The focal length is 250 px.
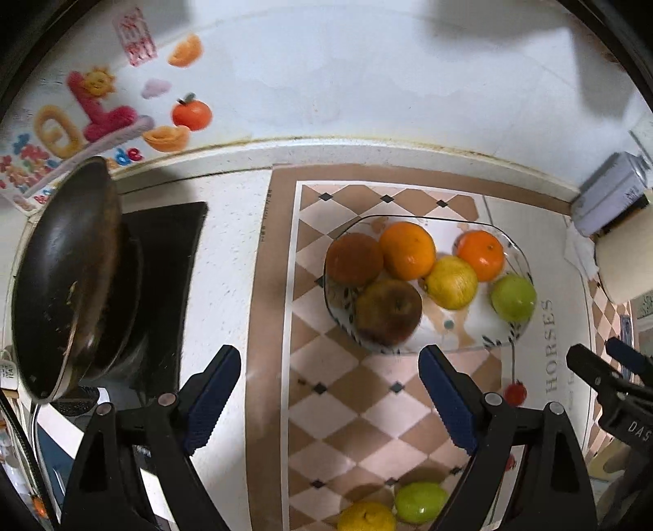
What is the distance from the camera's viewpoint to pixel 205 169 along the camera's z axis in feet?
1.096

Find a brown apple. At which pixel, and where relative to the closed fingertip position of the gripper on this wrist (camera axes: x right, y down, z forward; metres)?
(389,311), offset (0.052, -0.006, 0.078)

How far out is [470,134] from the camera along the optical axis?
0.895ft

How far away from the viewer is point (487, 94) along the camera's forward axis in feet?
0.655

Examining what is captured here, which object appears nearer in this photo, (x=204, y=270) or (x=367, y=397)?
(x=367, y=397)

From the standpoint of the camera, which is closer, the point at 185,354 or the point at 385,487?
the point at 385,487

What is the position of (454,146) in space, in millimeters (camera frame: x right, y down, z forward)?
(187, -195, 302)

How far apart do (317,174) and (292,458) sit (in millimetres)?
366

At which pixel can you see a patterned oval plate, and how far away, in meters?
(516, 329), 0.239 meters

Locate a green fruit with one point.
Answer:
(420,501)

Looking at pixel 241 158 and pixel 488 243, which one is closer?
pixel 488 243

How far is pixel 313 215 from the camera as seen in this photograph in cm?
31.6

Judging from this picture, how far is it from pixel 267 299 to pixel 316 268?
2.67 inches

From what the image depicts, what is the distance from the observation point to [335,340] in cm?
26.6

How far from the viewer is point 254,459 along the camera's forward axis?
220 millimetres

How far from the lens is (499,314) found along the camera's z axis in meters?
0.243

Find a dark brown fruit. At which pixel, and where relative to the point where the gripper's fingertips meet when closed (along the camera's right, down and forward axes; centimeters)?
[354, 258], offset (2.4, -5.2, 9.9)

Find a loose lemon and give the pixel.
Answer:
[366, 517]

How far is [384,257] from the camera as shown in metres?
0.251

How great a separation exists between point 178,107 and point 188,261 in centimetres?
21.2

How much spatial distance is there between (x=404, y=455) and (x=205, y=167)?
47.7 cm

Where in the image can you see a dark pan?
(65, 278)

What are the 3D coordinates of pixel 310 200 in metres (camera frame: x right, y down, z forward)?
(-0.024, -0.104, 0.324)
